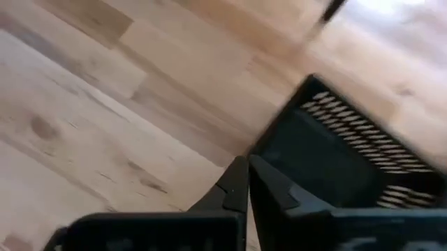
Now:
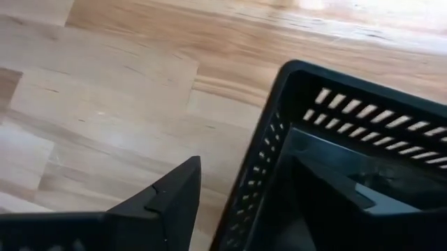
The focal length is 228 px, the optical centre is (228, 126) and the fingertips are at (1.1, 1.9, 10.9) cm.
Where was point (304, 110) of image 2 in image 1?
[305, 101]
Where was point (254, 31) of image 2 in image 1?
[292, 47]
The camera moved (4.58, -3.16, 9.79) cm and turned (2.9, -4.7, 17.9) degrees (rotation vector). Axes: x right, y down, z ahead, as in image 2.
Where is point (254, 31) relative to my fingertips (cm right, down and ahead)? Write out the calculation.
Match in image 1: (292, 47)
Lens distortion: small
Corrected for the turn = (292, 47) rotated by (-2.9, 4.7, -17.9) degrees = (285, 39)
Shift in x = 285 - 254 = 31 px
Pixels from centre = 285 - 228 = 57 px
Depth = (focal length * move right - pixels from centre * move ahead) / shift = (228 * 4.58 - 57 * 9.79) / 31 = (1044.24 - 558.03) / 31 = 486.21 / 31 = 15.7 cm
Right of the camera = (x - centre x) * depth / focal length = (254 - 228) * 15.7 / 228 = 1.8 cm
Down from the camera = (y - centre y) * depth / focal length = (31 - 126) * 15.7 / 228 = -6.5 cm
Offset = (right, down, depth) - fingertips = (1.8, -6.5, 15.7) - (1.1, 1.9, 10.9) = (0.7, -8.4, 4.8) cm
Would closing now pinch that exact spot? no
